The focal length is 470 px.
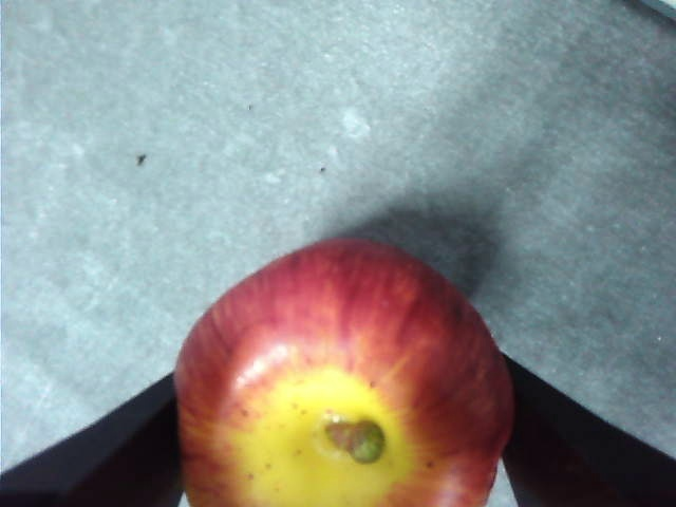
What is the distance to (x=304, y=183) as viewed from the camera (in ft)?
0.480

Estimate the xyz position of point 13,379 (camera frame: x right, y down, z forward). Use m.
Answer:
(-0.109, 0.042, 0.156)

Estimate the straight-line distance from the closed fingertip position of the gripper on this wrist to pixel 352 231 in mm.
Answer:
42

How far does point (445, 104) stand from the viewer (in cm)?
14.2

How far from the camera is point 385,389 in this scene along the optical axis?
8.2 centimetres

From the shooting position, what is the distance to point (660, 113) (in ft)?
0.446

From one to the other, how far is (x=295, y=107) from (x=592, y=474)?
0.393 ft

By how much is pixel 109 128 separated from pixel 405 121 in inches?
3.69

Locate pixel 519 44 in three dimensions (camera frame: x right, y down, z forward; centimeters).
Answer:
(5.0, -6.1, 14.0)

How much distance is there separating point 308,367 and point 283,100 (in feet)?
0.306

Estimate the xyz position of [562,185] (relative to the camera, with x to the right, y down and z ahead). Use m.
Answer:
(0.063, -0.019, 0.139)

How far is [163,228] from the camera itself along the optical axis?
151 millimetres

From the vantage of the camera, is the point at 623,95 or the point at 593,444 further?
the point at 623,95

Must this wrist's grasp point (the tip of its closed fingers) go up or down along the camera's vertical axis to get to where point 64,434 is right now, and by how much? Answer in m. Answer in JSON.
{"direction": "down", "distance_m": 0.029}

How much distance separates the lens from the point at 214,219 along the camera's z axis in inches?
5.87

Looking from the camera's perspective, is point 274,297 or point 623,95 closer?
point 274,297

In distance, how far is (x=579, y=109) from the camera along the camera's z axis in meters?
0.138

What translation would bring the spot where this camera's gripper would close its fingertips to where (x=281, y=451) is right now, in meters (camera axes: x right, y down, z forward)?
(-0.013, 0.006, -0.038)

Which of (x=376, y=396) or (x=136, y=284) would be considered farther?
(x=136, y=284)

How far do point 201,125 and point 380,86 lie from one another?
0.187ft

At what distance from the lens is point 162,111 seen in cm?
15.1

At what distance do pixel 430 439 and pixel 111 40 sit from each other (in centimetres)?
15.2

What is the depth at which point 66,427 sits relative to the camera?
0.507ft

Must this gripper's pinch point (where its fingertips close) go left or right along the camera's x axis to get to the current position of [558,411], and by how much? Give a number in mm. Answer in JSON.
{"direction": "right", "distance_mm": 38}
